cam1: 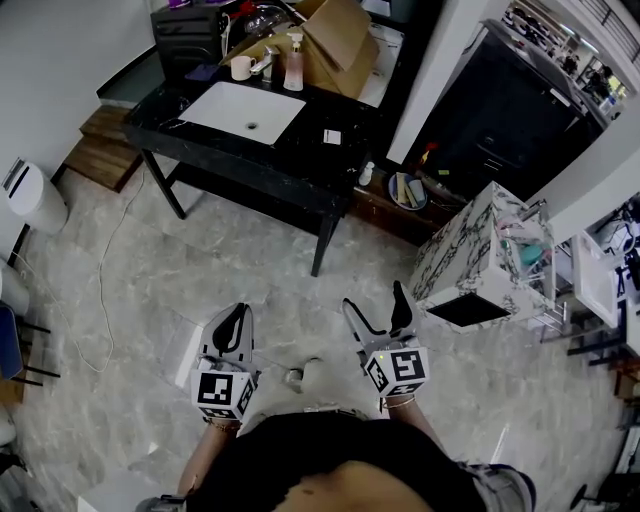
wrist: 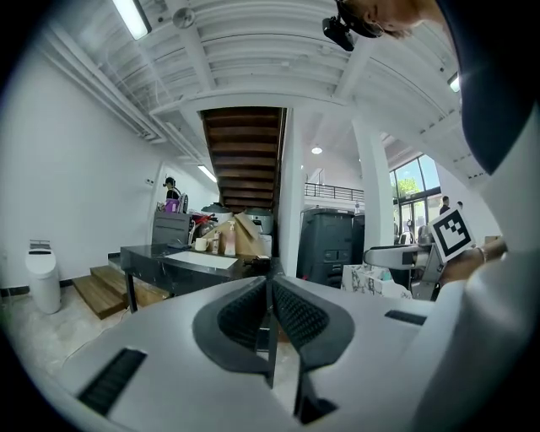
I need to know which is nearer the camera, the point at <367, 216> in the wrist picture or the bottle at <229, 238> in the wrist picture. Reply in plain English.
The bottle at <229, 238> in the wrist picture is nearer the lens.
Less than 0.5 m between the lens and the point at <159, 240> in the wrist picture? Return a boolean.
False
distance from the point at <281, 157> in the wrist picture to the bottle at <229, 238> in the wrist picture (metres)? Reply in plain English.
Close to 2.16 m.
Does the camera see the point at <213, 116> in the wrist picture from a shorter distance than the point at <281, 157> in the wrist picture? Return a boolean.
True
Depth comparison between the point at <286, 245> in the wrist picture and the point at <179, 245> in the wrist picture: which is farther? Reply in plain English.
The point at <286, 245> in the wrist picture, by depth.
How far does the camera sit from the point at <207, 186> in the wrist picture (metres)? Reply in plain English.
Somewhere near 4.28 m.
